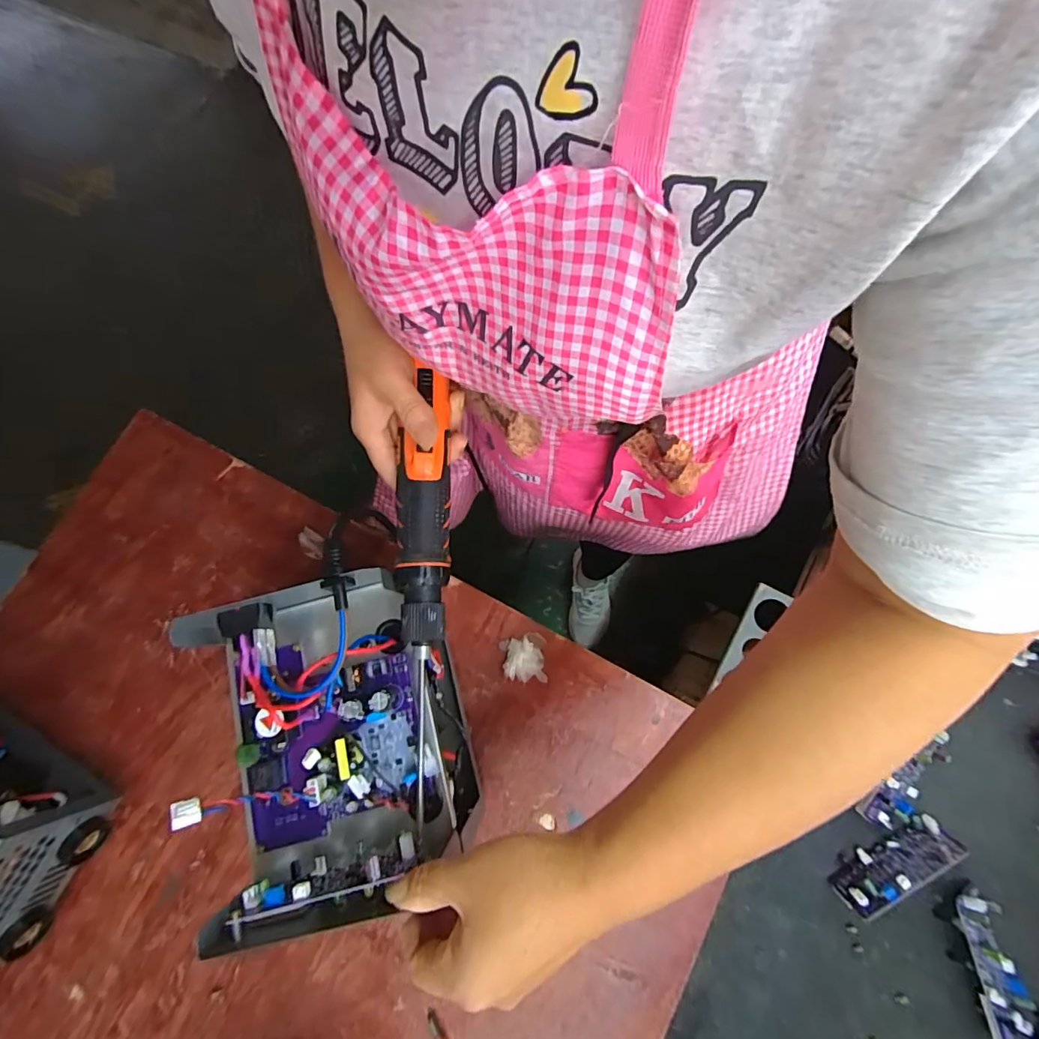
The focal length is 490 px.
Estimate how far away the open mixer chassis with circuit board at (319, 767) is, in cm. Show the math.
Opposite edges: (279, 589), (357, 924)
True size ≈ 24.0 cm
Size in pixels = √((357 - 279)² + (924 - 589)²) = 344 px
Depth = focal length × true size / size in pixels = 490 × 24.0 / 344 = 34.2 cm
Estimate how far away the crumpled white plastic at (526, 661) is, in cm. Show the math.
Opposite edges: (525, 634), (525, 683)
True size ≈ 5.0 cm
Size in pixels = 683 - 634 = 49 px
Depth = focal length × true size / size in pixels = 490 × 5.0 / 49 = 50.0 cm
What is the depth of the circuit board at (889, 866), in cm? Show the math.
Opposite edges: (840, 898), (945, 831)
True size ≈ 11.5 cm
Size in pixels = √((945 - 840)² + (898 - 831)²) = 125 px
Depth = focal length × true size / size in pixels = 490 × 11.5 / 125 = 45.1 cm
